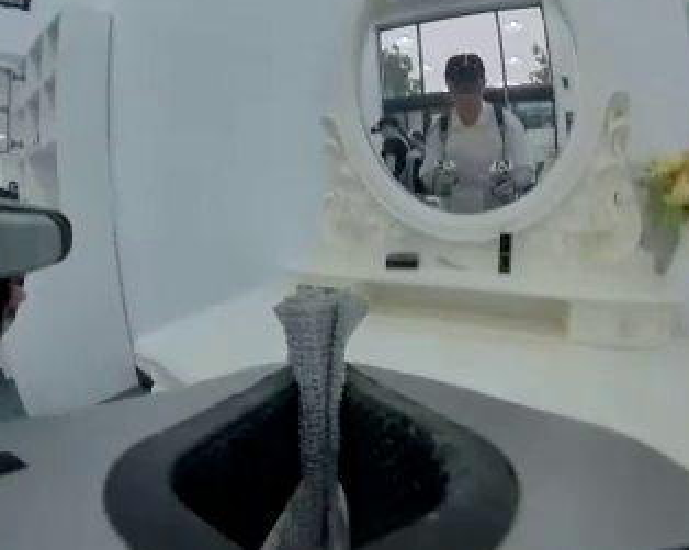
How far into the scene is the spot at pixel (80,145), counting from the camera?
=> 41.2 inches
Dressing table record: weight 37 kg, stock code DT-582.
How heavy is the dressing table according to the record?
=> 37 kg
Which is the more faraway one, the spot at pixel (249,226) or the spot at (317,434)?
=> the spot at pixel (249,226)
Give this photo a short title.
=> Dressing table with an oval mirror
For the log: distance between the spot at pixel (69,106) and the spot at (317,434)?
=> 61.0 inches
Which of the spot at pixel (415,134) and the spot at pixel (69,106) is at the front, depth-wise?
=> the spot at pixel (415,134)
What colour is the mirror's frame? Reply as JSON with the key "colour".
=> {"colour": "white"}
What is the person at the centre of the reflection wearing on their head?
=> A dark cap
